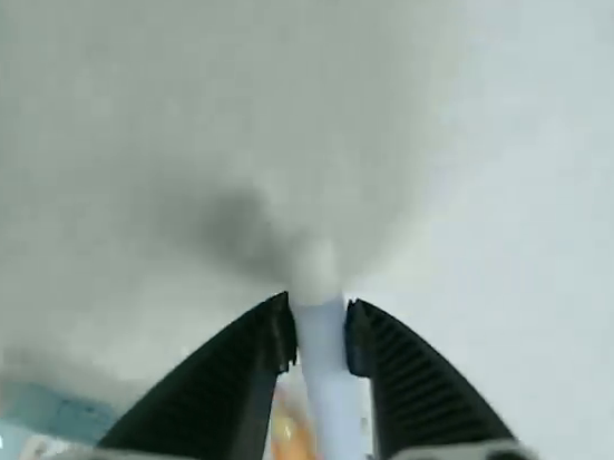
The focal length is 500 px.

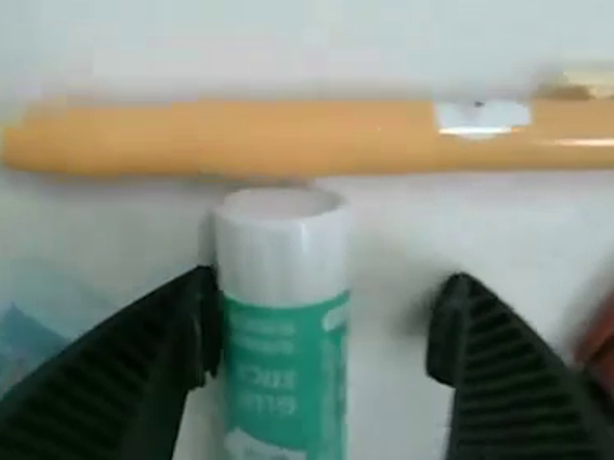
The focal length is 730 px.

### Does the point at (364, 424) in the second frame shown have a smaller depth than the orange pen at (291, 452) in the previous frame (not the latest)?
nope

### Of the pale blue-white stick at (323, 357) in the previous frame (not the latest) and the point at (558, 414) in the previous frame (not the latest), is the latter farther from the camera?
yep

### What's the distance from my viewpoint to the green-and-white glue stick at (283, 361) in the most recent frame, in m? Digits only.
0.127

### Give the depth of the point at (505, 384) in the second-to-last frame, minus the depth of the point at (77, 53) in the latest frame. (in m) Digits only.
0.032

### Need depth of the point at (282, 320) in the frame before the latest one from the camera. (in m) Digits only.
0.121

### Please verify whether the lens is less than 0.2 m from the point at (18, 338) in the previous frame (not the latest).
yep

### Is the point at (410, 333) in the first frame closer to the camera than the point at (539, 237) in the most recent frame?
yep

